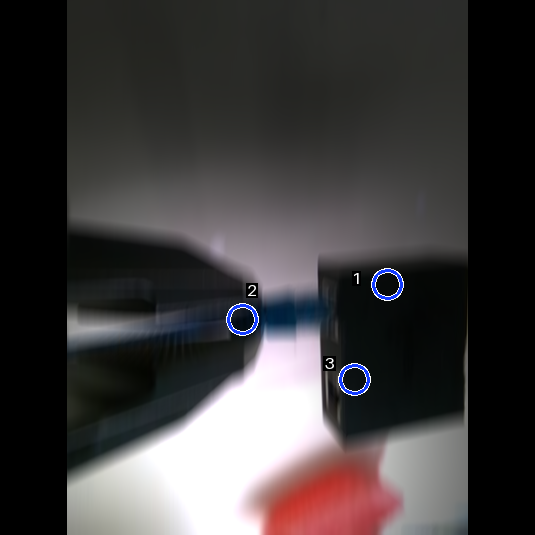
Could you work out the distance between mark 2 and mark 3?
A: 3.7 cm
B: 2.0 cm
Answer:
A
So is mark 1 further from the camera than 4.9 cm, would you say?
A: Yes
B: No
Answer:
A
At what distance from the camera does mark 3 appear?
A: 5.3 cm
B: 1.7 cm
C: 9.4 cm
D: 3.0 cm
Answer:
C
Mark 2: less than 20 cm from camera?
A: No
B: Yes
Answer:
B
